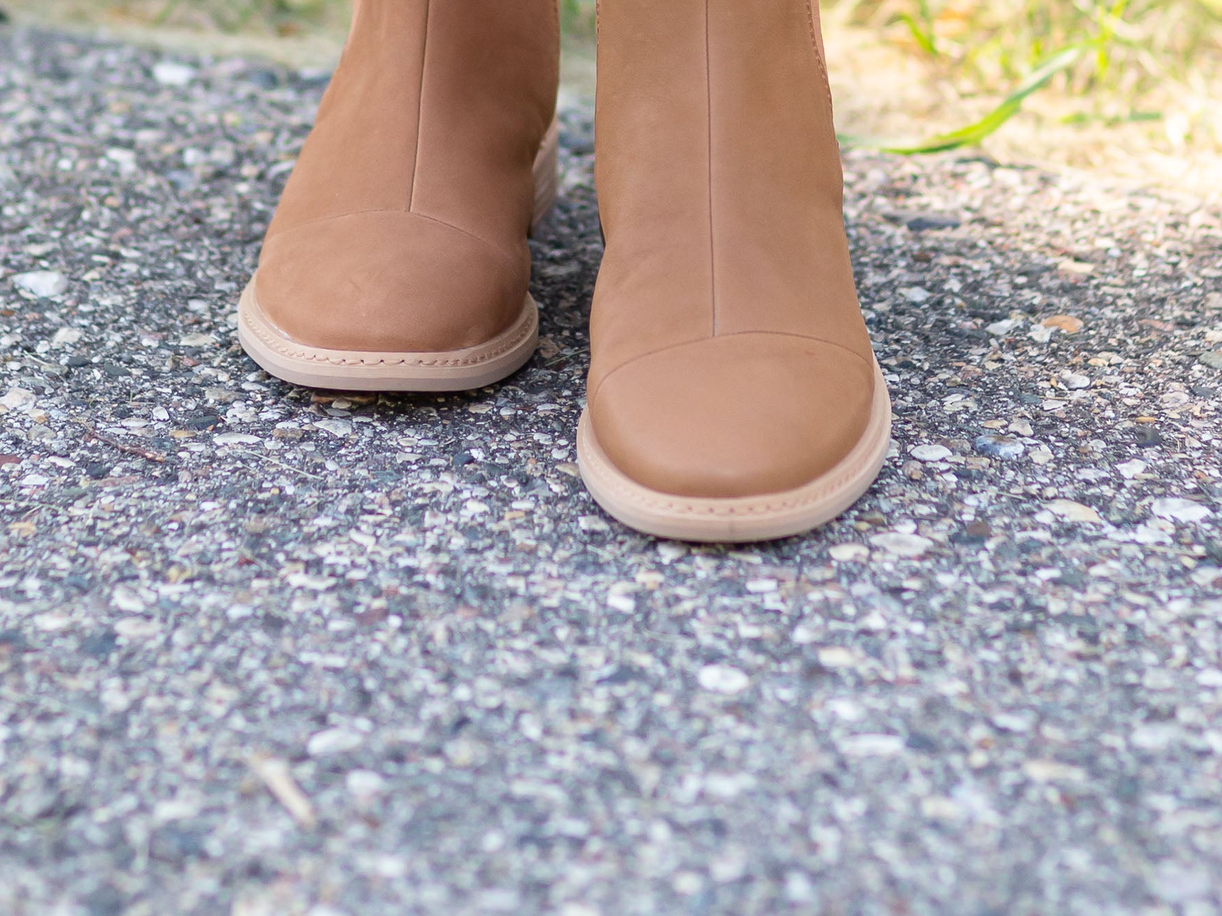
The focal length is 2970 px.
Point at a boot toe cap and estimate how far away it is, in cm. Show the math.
Position in the image: (733, 415)
Endpoints: (595, 428), (871, 401)
Apparent size = sqrt((871 - 595)^2 + (428 - 401)^2) = 277 px
Actual size: about 9.0 cm
Distance = focal length * actual size / apparent size = 2970 * 9.0 / 277 = 96.5 cm
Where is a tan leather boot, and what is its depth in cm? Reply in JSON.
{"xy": [720, 209], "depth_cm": 99.9}
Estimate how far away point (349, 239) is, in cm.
105.0
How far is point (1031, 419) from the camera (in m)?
1.03
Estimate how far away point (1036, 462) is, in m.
1.01
